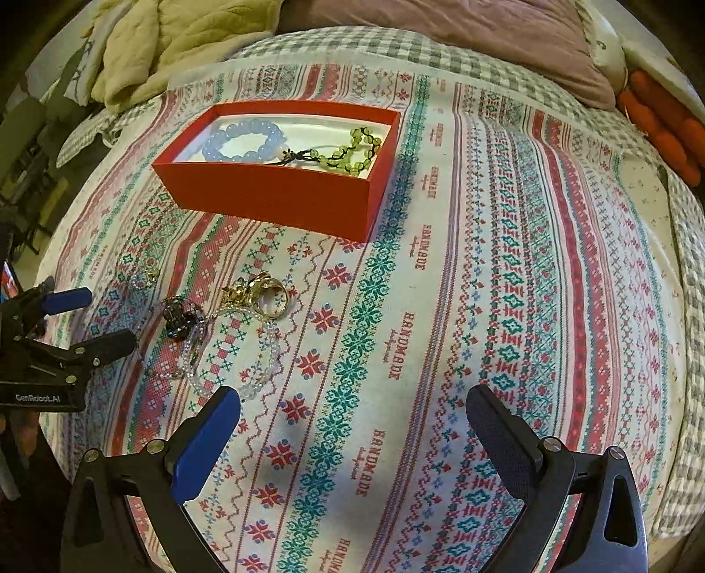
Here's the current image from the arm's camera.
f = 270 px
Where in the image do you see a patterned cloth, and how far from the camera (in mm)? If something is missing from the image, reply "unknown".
x=441, y=309, 158 millimetres
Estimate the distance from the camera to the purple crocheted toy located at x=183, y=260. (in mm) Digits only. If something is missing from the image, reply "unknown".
unknown
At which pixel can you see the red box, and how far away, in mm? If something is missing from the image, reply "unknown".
x=282, y=194, 154 millimetres
